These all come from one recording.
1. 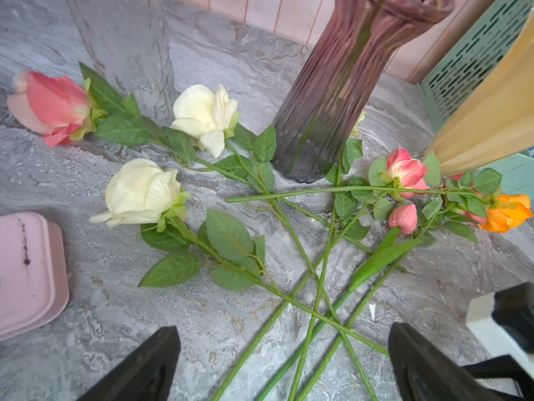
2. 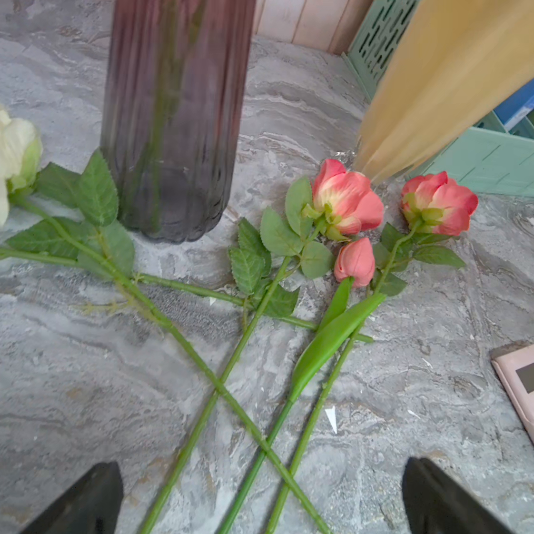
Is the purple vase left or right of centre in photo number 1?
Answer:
right
